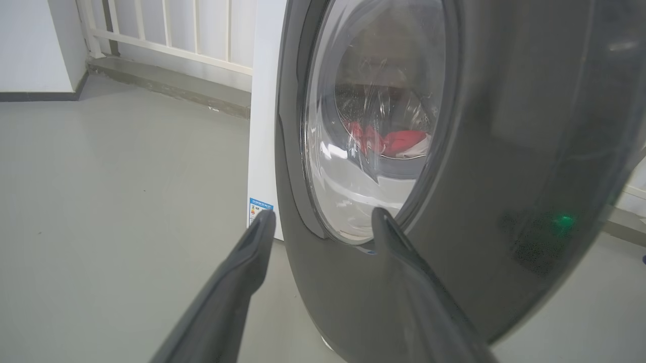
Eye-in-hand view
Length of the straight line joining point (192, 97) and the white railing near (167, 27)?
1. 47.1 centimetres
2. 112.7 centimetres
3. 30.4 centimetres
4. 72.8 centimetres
3. 30.4 centimetres

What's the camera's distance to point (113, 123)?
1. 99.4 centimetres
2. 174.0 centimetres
1. 99.4 centimetres

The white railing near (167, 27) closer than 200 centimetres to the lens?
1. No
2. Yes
2. Yes

